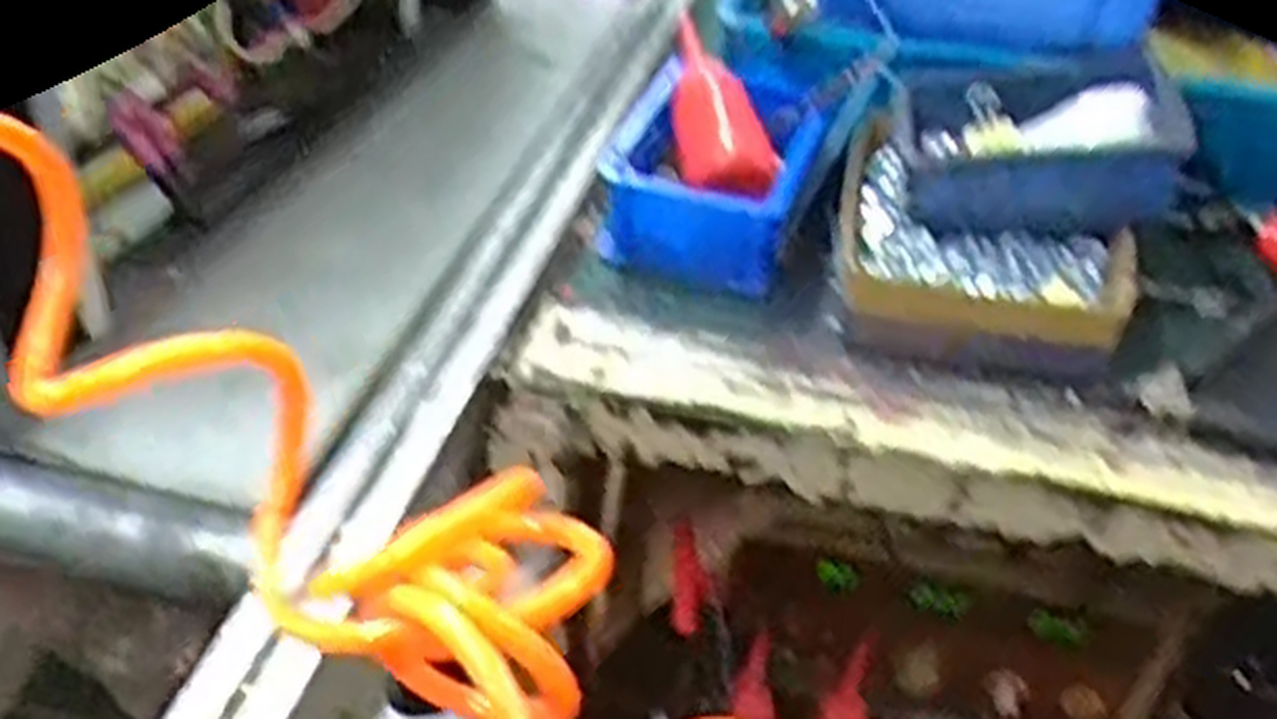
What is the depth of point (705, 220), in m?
0.701
